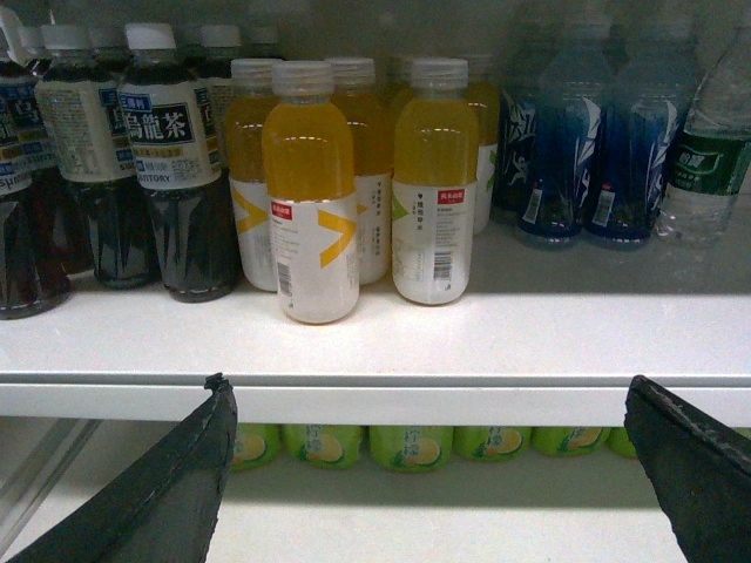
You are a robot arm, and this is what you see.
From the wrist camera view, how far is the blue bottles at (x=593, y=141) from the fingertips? 43.5 cm, roughly.
